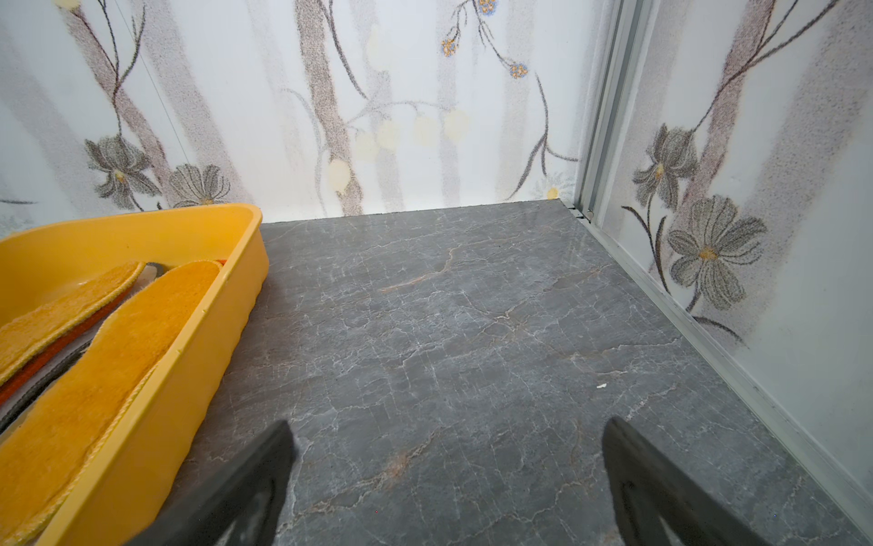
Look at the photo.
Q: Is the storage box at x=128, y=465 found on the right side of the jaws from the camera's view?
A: No.
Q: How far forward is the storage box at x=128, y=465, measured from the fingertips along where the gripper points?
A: 3.1 cm in the pointing direction.
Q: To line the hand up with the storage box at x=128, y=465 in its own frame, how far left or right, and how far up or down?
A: It's 15.6 cm to the left and 6.2 cm down in the gripper's frame.
